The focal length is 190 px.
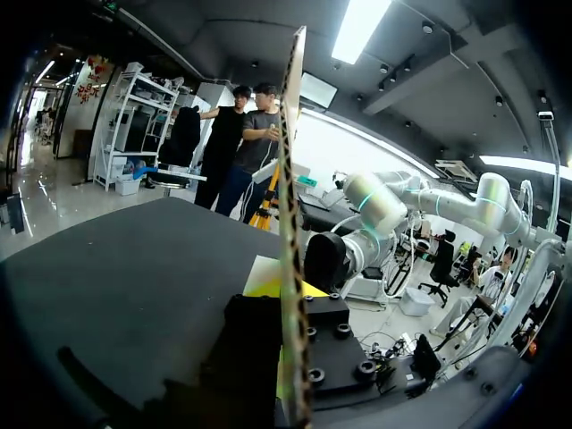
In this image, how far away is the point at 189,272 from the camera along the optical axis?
33.6cm

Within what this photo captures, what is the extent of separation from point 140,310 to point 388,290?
2.337m

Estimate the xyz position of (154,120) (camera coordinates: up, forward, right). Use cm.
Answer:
(168.4, 259.6, -250.2)

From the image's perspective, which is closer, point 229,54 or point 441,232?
point 229,54

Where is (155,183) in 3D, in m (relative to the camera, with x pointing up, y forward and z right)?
(0.208, 1.230, -1.046)

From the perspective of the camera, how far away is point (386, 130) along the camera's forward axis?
13.464ft

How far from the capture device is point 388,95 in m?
2.649

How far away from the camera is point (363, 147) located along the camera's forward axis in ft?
15.136

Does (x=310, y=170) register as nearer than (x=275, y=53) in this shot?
No

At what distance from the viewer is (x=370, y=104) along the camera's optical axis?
135.26 inches

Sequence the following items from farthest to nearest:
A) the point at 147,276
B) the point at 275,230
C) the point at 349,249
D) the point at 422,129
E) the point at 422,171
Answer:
the point at 422,171
the point at 422,129
the point at 275,230
the point at 349,249
the point at 147,276

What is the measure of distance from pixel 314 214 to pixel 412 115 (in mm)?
4136

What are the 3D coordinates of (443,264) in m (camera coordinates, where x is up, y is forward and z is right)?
(-0.850, 2.074, 2.403)

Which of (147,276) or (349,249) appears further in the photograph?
(349,249)

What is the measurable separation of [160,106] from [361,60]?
3.631m

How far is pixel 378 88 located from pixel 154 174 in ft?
13.578

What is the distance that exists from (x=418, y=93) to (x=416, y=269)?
370.4cm

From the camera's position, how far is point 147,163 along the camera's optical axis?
107.81 inches

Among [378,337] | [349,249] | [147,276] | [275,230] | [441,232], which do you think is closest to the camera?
[147,276]

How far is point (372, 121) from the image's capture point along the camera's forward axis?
408.3cm

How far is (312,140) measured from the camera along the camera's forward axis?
15.174ft

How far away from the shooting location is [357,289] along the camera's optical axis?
1635 millimetres

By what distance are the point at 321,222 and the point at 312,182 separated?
3.415m
